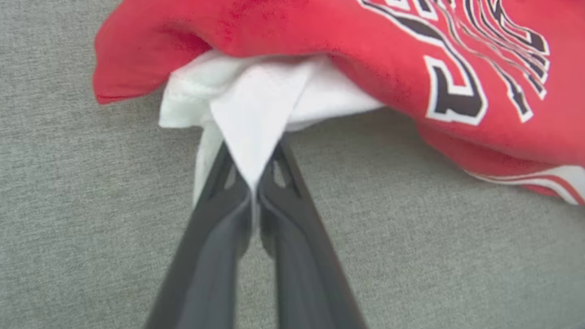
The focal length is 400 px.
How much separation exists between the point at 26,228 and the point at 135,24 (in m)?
0.110

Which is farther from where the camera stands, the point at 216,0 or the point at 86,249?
the point at 86,249

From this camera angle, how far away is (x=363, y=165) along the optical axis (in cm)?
21.1

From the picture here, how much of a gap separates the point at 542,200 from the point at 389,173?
9.9cm

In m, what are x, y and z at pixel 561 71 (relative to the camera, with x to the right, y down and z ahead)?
(0.145, -0.051, 0.226)

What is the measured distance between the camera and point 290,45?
0.324 feet

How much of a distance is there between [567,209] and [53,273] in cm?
27.8

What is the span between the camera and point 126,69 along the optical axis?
12.2cm

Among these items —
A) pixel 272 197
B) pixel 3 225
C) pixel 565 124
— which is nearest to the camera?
pixel 272 197

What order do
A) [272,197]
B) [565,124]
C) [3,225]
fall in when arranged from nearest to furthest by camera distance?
[272,197], [3,225], [565,124]

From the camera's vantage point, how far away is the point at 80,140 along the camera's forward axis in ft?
0.555

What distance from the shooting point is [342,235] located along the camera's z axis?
20.8cm

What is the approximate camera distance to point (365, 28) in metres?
0.103

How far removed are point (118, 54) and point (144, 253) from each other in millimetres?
96

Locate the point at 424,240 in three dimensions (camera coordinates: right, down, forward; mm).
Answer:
(68, 38, 223)

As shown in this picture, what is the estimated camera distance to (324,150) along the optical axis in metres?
0.205

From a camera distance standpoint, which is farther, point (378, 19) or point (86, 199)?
point (86, 199)

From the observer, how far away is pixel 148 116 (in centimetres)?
17.9

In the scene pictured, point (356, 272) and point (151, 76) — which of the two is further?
point (356, 272)

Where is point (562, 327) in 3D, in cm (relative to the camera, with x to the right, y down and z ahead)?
(15.9, 9.5, 26.5)

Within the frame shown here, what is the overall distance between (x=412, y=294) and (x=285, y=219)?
0.167m

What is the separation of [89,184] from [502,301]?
0.226 meters

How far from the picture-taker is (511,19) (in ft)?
0.723
